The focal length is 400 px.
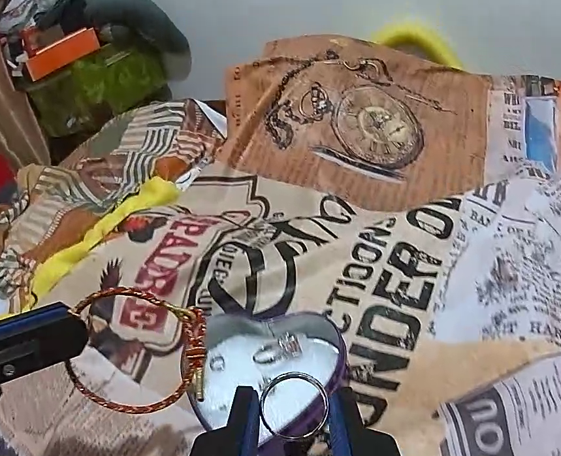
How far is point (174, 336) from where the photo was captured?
0.299m

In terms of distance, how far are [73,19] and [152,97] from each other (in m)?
0.546

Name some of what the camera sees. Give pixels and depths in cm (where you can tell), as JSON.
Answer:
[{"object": "bracelet", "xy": [92, 392]}, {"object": "silver ring", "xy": [294, 406]}, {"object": "tin", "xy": [320, 326], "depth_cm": 24.1}]

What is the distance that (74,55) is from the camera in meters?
1.260

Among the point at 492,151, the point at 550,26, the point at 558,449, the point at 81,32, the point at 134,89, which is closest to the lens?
the point at 558,449

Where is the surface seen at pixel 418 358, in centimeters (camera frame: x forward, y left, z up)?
(23.7, -8.9, -8.1)

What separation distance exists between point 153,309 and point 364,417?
0.609 feet

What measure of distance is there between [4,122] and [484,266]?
1873 millimetres

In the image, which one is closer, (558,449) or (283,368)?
(558,449)

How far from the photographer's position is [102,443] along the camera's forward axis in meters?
0.219

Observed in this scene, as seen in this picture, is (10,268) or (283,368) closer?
(283,368)

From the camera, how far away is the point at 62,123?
151.2cm

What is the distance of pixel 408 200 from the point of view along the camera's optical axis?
46.8 centimetres

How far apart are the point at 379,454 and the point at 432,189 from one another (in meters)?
0.441

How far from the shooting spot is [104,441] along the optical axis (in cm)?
21.9

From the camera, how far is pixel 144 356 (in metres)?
0.283

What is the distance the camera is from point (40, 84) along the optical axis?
1341mm

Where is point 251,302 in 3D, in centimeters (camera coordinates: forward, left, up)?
(30.0, 2.2, -5.6)
